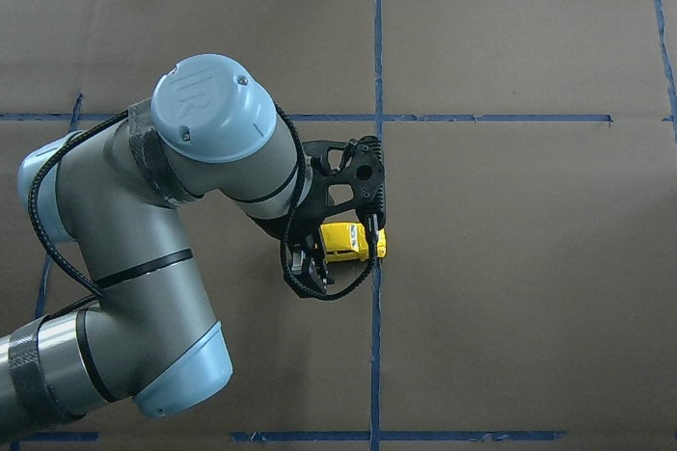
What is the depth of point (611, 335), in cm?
79.8
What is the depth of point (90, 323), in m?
0.49
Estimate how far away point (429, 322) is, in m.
0.80
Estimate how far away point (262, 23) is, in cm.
94.6
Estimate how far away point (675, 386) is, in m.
0.78
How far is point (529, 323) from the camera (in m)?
0.80
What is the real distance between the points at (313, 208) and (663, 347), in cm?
46.9
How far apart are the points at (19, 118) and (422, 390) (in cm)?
63.4
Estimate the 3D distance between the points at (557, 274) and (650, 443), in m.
0.21
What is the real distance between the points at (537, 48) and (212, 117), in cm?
59.8
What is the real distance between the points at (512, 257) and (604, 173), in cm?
16.8
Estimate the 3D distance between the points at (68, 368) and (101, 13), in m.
0.63
